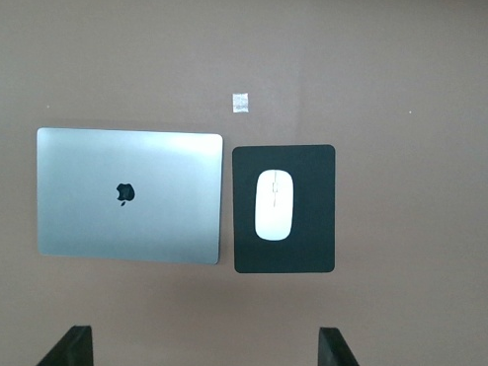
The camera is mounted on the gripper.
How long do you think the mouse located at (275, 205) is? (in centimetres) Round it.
I'd say 11 cm.
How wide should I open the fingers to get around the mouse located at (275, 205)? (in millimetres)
Something like 60 mm.
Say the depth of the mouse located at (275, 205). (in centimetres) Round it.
62 cm from the camera.
